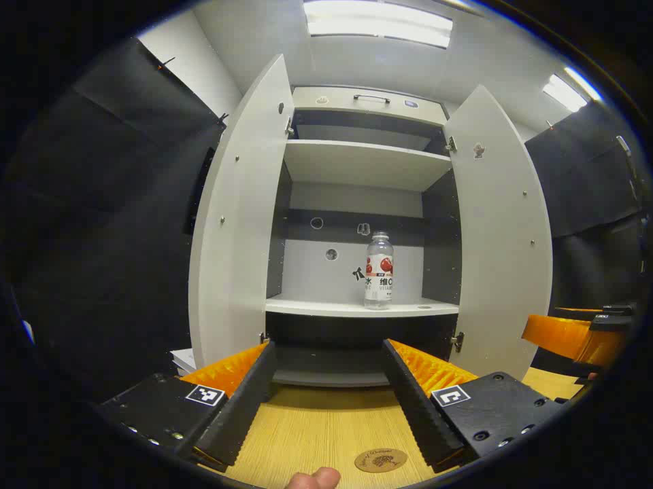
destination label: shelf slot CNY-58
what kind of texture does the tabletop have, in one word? woodgrain
Is the distance from the camera to the open cabinet seen at (366,162) greater than the distance to pixel (397,144)? Yes or no? no
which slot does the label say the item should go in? it should go in slot CNY-58.
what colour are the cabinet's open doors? the cabinet doors are white.
how far away is the bottle seen at (378,270) from the camera in this shot
Answer in cm. The bottle seen at (378,270) sits about 46.1 centimetres away.
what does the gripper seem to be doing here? reaching for a bottle in a cabinet
